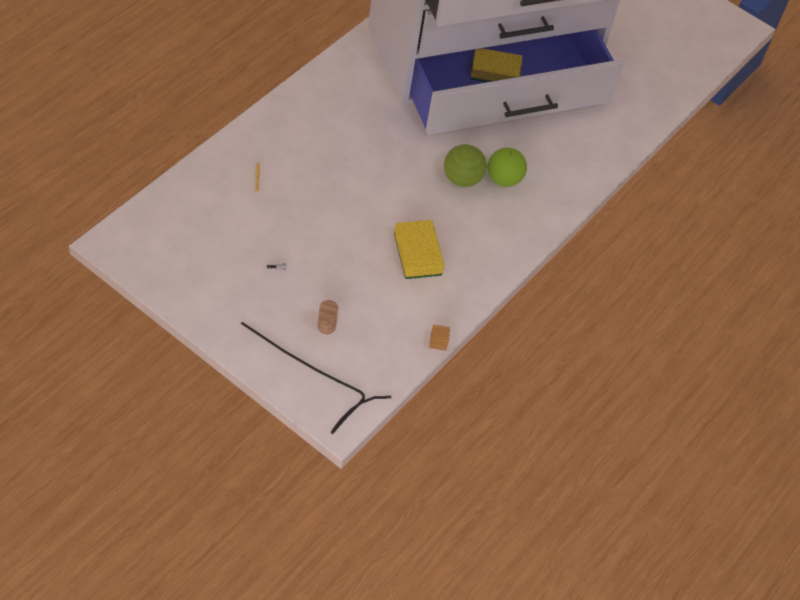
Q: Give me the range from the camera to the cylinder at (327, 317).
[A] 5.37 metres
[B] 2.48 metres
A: B
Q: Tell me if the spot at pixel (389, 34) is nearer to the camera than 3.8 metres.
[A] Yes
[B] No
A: A
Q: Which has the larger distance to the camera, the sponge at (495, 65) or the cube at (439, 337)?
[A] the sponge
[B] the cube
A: A
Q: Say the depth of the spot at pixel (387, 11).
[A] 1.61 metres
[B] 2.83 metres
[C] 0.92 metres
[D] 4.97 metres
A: B
